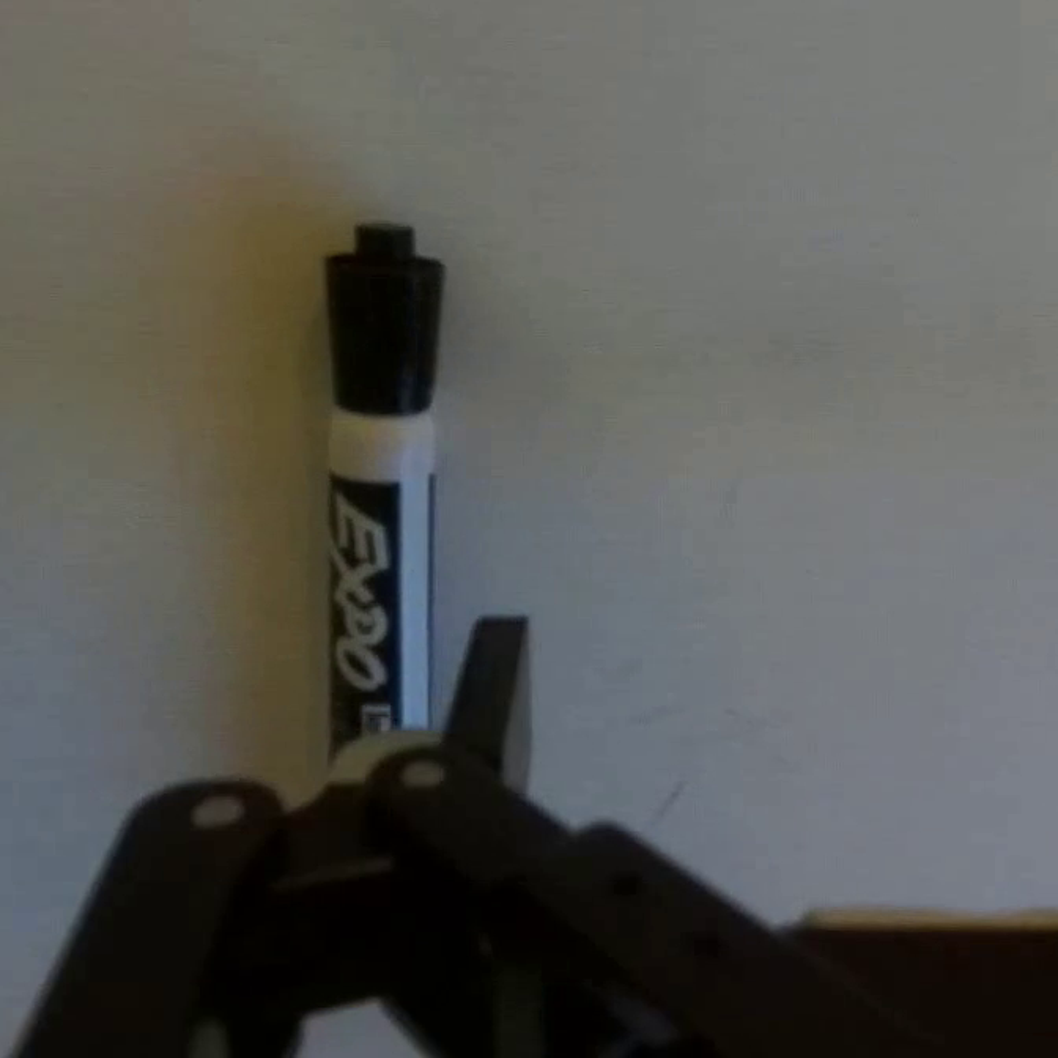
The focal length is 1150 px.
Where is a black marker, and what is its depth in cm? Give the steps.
Pixel: (383, 284)
Endpoints: (329, 488), (432, 488)
Size in the image = 432 - 329 = 103 px
Real size ~ 1.6 cm
Distance = focal length * real size / size in the image = 1150 * 1.6 / 103 = 17.9 cm
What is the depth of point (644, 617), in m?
0.216
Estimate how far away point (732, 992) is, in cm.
7.9
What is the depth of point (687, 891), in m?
0.090
